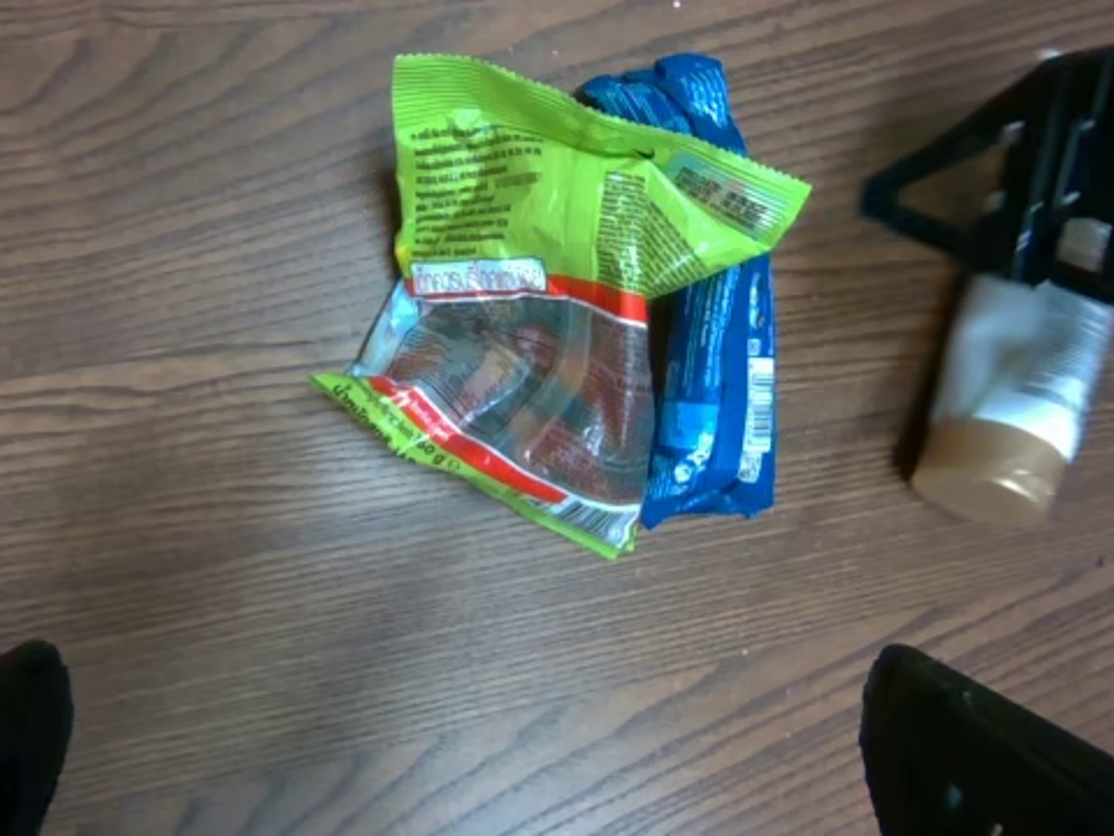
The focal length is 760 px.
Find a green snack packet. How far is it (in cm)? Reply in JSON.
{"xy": [579, 210], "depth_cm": 24.6}
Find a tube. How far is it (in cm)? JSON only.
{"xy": [1033, 333], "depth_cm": 30.3}
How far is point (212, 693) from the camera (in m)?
0.278
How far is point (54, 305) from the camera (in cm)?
27.2
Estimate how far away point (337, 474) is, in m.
0.288
